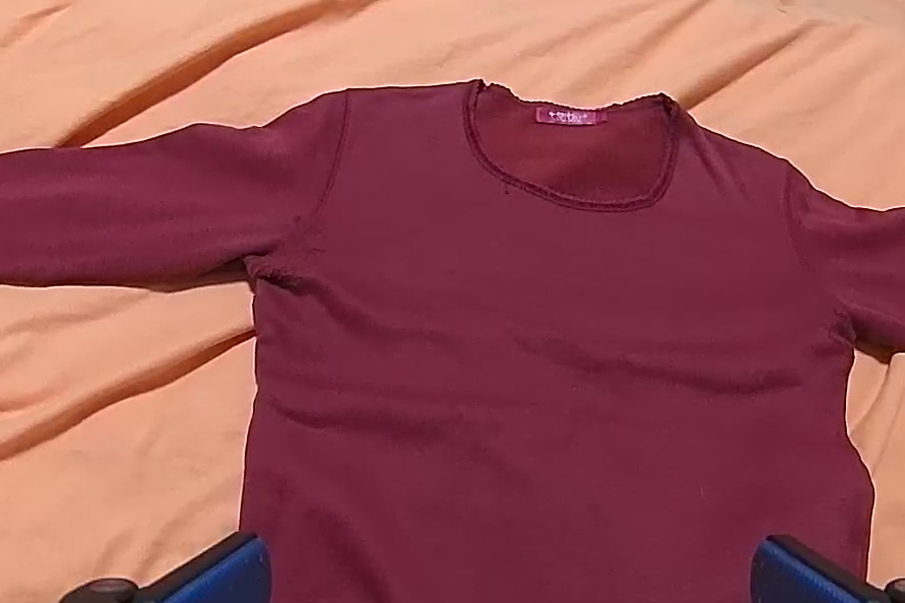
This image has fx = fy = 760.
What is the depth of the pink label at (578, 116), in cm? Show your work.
Physical size ≈ 5.5 cm
Opposite edges: (535, 114), (605, 118)
Size in the image = √((605 - 535)² + (118 - 114)²) = 70 px
Distance = focal length × physical size / size in the image = 760 × 5.5 / 70 = 59.7 cm
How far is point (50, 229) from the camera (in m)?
0.44
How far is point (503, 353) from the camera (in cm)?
47.4
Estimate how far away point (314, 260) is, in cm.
47.6
